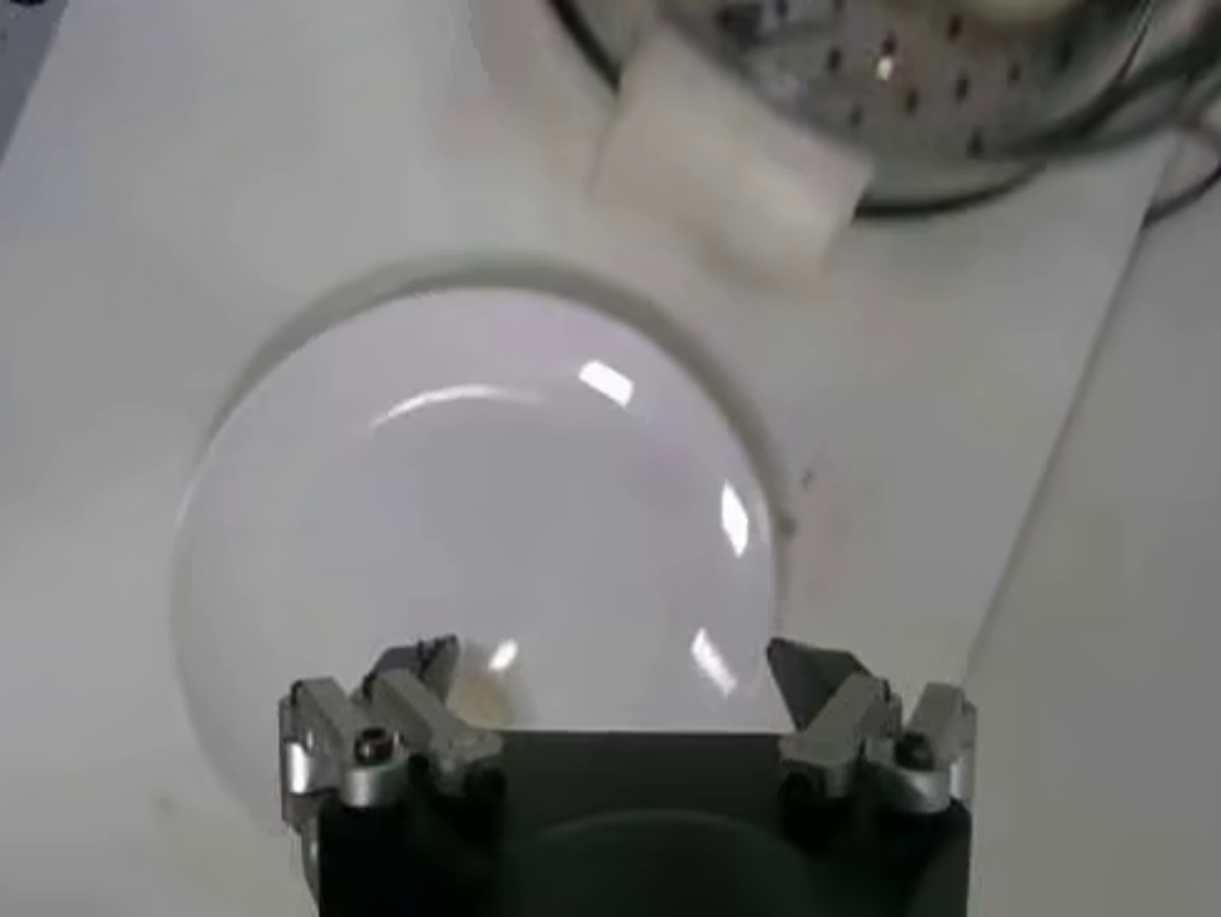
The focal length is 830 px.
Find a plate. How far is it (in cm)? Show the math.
Pixel: (482, 549)
Edges: (174, 570), (759, 488)
Size in the image = √((759 - 174)² + (570 - 488)²) = 591 px
True size ≈ 31.8 cm
Depth = focal length · true size / size in the image = 830 · 31.8 / 591 = 44.7 cm
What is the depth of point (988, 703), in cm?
52.5
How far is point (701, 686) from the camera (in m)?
0.48
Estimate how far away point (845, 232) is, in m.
0.49
